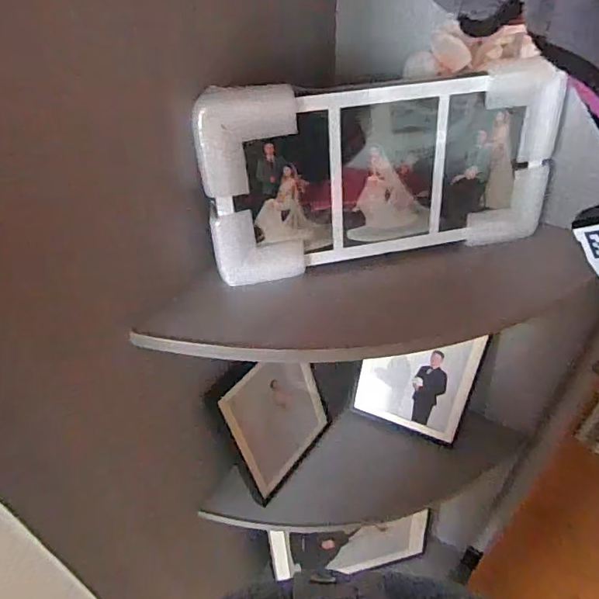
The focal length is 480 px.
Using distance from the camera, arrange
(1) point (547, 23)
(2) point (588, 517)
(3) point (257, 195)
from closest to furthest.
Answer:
1. (1) point (547, 23)
2. (3) point (257, 195)
3. (2) point (588, 517)

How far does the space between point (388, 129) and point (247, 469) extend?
0.542 metres

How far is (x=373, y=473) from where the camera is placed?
89.7 cm

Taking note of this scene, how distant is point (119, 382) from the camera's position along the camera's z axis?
580 millimetres

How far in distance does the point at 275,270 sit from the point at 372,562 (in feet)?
3.106

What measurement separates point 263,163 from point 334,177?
81 millimetres

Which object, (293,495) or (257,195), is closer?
(257,195)

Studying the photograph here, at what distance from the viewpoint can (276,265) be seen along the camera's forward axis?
1.834 feet

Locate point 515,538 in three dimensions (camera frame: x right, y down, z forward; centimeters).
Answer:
(44.1, 48.7, 98.5)

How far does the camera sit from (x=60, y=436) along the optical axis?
52.7 centimetres

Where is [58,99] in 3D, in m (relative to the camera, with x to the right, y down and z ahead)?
(-0.203, -0.168, 0.407)

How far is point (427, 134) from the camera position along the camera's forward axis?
20.77 inches

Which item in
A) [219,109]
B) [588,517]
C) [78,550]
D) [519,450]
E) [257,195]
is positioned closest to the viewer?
[219,109]

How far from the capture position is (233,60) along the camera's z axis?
509 millimetres

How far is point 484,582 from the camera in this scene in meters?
1.061

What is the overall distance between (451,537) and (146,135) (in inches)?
50.54

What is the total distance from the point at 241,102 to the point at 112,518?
0.524 meters

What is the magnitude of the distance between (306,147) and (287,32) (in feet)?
0.428

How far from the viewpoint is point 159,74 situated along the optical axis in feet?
1.538

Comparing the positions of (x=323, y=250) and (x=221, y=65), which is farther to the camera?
(x=323, y=250)

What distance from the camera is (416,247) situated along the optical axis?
1.939ft

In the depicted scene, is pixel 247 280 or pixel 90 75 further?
pixel 247 280

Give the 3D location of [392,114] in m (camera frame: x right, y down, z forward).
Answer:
(0.098, -0.195, 0.508)
